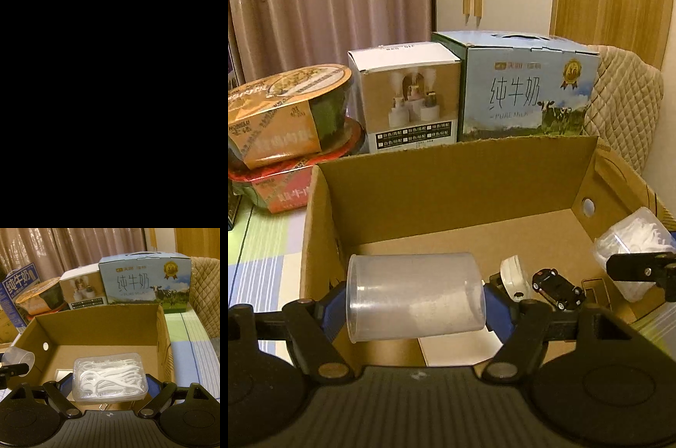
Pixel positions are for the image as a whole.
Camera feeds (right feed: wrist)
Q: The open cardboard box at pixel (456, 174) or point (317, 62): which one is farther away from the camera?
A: Point (317, 62).
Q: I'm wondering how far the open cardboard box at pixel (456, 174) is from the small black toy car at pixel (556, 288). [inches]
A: 6.3 in.
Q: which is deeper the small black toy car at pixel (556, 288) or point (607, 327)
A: The small black toy car at pixel (556, 288).
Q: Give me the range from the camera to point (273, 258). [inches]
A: 12.4 in.
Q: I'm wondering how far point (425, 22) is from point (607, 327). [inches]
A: 52.9 in.
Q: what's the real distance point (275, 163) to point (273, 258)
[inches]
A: 4.8 in.
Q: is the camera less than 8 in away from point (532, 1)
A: No.
